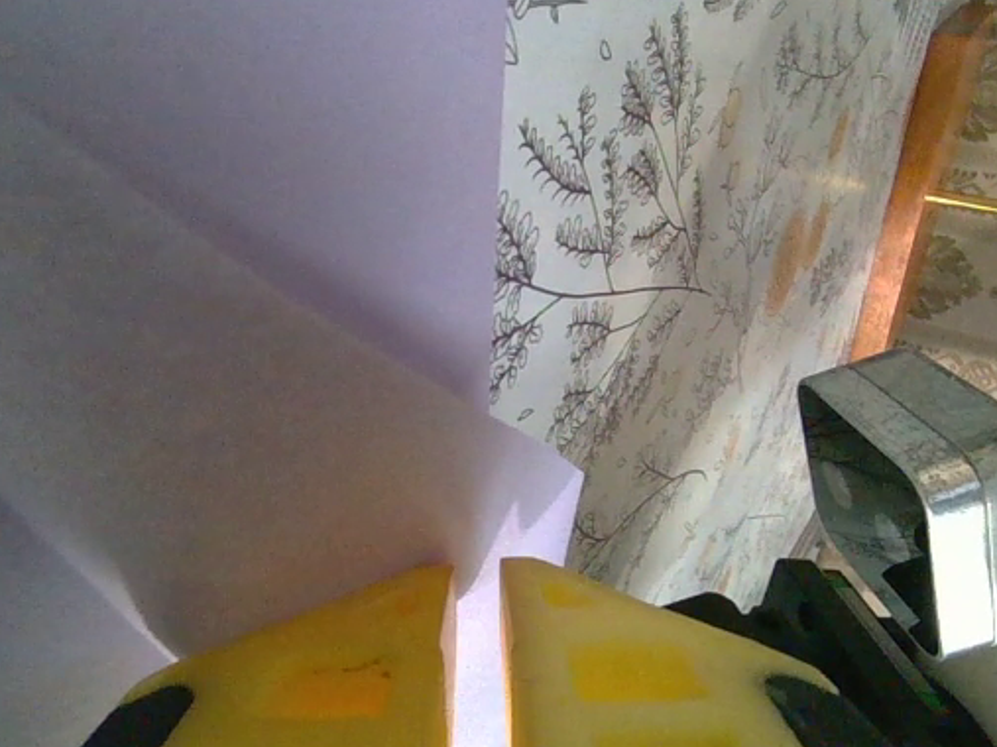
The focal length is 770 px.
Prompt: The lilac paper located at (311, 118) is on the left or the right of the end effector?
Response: Left

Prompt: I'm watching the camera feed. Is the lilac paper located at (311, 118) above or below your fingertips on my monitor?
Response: Above

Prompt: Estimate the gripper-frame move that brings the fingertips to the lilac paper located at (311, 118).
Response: 1.7 cm left, 5.7 cm up and 0.7 cm forward

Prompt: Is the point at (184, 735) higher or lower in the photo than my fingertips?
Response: Lower

